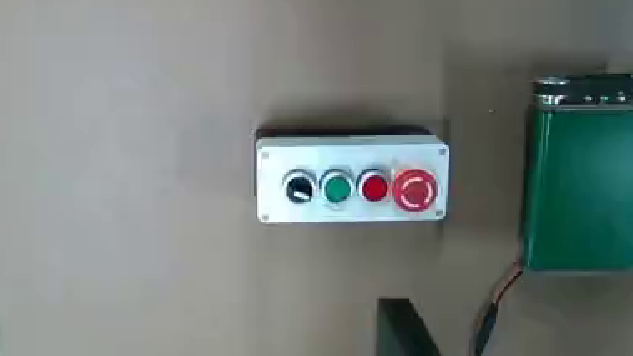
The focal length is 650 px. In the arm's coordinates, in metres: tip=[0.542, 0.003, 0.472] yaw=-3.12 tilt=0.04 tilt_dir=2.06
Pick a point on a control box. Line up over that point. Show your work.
Control box: at (351, 183)
Spot straight below the gripper: (214, 68)
Error right in the image ≈ 0.120 m
Error up in the image ≈ -0.094 m
Image right, in the arm's axes = (cos(yaw), sin(yaw)) = (cos(-3.12), sin(-3.12)) = (-1.000, -0.022)
Image up, in the arm's axes = (-sin(yaw), cos(yaw)) = (0.022, -1.000)
Move = error right × image right + error up × image up = 0.120 × (-1.000, -0.022) + (-0.094) × (0.022, -1.000) = (-0.122, 0.091) m
Goal = tip + move = (0.542, 0.003) + (-0.122, 0.091) = (0.420, 0.094) m
Length of the move = √((-0.122)² + 0.091²) = 0.152 m
Already lined up (within 0.02 m)? 0.152 ≥ 0.02, so no
